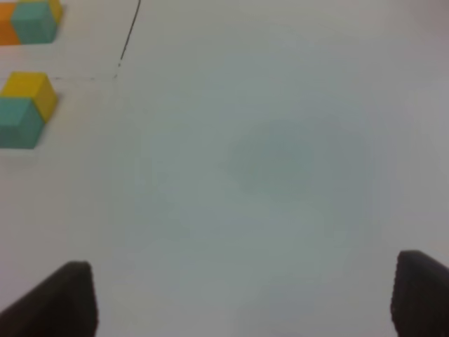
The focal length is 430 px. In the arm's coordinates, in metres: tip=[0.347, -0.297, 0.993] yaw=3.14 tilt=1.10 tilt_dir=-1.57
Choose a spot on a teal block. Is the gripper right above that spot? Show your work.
Teal block: pixel (22, 123)
Spot straight below the gripper: below the picture
Gap right in the picture: about -0.190 m
Gap up in the picture: about 0.256 m
Picture right, in the arm's axes = (cos(yaw), sin(yaw)) = (cos(3.14), sin(3.14)) = (-1.000, 0.002)
Picture up, in the arm's axes = (-sin(yaw), cos(yaw)) = (-0.002, -1.000)
Move = gap right * picture right + gap up * picture up = -0.190 * (-1.000, 0.002) + 0.256 * (-0.002, -1.000) = (0.189, -0.256) m
Target = tip + move = (0.347, -0.297) + (0.189, -0.256) = (0.536, -0.553) m
Length of the move = sqrt(0.189^2 + (-0.256)^2) = 0.318 m
Lined up (within 0.02 m)? 0.318 >= 0.02, so no
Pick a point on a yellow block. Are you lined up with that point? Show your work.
Yellow block: pixel (33, 86)
Spot straight below the gripper: below the picture
Gap right in the picture: about -0.190 m
Gap up in the picture: about 0.304 m
Picture right, in the arm's axes = (cos(yaw), sin(yaw)) = (cos(3.14), sin(3.14)) = (-1.000, 0.002)
Picture up, in the arm's axes = (-sin(yaw), cos(yaw)) = (-0.002, -1.000)
Move = gap right * picture right + gap up * picture up = -0.190 * (-1.000, 0.002) + 0.304 * (-0.002, -1.000) = (0.189, -0.304) m
Target = tip + move = (0.347, -0.297) + (0.189, -0.304) = (0.536, -0.601) m
Length of the move = sqrt(0.189^2 + (-0.304)^2) = 0.358 m
Lined up (within 0.02 m)? 0.358 >= 0.02, so no
